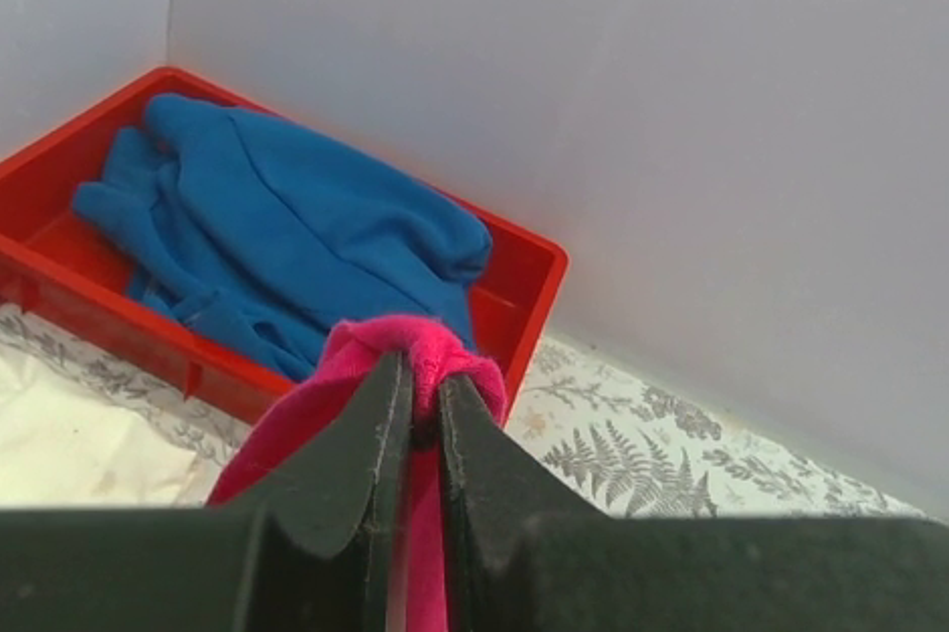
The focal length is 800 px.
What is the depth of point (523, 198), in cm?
72.2
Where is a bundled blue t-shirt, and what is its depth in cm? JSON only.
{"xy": [267, 233], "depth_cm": 62.7}
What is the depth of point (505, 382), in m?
0.59
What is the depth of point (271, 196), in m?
0.66
